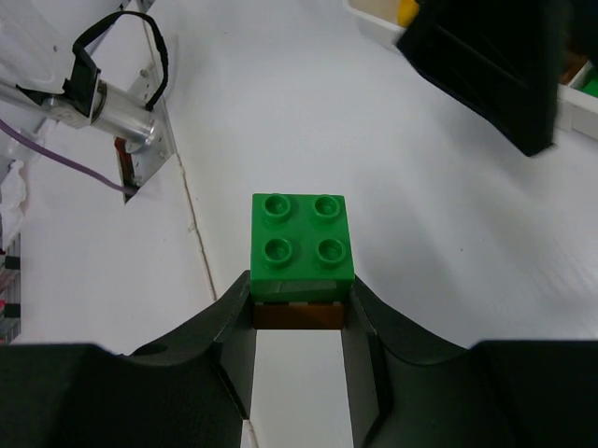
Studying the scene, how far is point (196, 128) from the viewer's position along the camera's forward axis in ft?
1.62

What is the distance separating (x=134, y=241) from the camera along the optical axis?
52.3cm

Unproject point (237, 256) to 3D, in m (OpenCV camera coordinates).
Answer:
(-0.074, 0.030, 0.402)

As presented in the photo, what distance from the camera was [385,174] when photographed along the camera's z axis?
319mm

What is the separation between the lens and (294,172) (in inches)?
14.92

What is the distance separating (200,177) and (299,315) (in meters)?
0.38

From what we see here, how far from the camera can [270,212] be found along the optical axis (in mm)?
118

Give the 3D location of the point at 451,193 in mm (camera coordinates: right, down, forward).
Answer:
(113, -27, 284)

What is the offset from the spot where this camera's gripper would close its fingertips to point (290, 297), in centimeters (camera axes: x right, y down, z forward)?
(-0.2, 0.0, -3.3)

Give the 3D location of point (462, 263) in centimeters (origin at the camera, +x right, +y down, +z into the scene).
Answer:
(11.5, 2.6, 27.0)

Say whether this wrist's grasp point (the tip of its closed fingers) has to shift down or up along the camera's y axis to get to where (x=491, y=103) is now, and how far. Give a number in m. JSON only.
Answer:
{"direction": "up", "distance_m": 0.080}

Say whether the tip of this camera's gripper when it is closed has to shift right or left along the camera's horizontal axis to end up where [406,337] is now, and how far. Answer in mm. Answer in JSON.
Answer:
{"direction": "right", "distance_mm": 25}

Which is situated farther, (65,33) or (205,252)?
(65,33)

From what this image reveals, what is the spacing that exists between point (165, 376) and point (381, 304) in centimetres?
7.2

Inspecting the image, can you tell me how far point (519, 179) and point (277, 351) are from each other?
252 mm

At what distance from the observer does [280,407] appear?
13.17 inches

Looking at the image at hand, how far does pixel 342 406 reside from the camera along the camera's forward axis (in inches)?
11.85

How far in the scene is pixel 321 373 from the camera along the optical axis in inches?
12.50

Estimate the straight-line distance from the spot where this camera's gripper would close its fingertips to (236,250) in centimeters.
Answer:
26.7

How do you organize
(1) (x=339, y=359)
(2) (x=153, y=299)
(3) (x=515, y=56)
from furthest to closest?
1. (2) (x=153, y=299)
2. (1) (x=339, y=359)
3. (3) (x=515, y=56)

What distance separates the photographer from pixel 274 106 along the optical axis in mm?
416

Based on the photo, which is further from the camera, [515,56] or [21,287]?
[21,287]

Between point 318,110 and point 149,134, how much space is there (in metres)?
0.29

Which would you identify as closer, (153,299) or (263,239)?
(263,239)

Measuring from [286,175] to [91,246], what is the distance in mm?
403

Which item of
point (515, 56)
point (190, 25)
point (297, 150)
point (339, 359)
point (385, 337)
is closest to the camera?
point (385, 337)

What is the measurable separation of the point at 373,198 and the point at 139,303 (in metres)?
0.35
